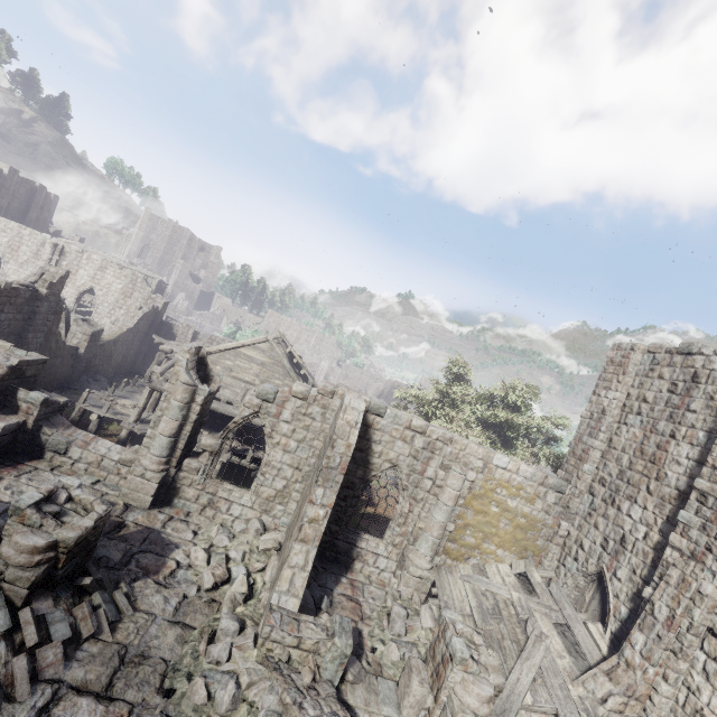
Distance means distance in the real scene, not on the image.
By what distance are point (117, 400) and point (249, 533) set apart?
40.4ft

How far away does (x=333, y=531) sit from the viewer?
43.1 ft

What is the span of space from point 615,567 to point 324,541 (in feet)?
31.5

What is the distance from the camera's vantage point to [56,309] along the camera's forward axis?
21.0 metres

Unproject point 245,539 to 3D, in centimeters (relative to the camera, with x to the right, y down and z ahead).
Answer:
(-361, 581, 1151)

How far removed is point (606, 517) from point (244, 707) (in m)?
12.2

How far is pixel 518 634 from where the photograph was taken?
35.9 feet

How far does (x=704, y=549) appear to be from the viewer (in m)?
9.09

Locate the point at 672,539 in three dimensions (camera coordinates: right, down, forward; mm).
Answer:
(8608, 4956, 9820)

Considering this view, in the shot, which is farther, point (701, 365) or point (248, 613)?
point (701, 365)

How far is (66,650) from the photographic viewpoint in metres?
6.86

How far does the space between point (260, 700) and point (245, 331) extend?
49.4 meters

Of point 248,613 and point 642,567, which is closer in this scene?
point 248,613

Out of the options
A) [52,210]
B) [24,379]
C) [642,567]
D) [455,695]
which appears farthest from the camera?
[52,210]

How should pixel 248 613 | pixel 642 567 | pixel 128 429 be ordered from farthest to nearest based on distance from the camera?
pixel 128 429, pixel 642 567, pixel 248 613

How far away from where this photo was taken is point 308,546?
31.6 feet

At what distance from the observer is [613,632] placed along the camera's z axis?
10734 mm

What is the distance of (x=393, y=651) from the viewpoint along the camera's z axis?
9859 mm

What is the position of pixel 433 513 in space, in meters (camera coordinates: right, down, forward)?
(2.71, 5.64, 13.03)

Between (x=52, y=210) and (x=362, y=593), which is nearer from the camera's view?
(x=362, y=593)

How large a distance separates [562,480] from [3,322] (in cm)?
2683

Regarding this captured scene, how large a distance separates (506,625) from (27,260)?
44.1 m

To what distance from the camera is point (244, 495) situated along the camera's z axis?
12969mm
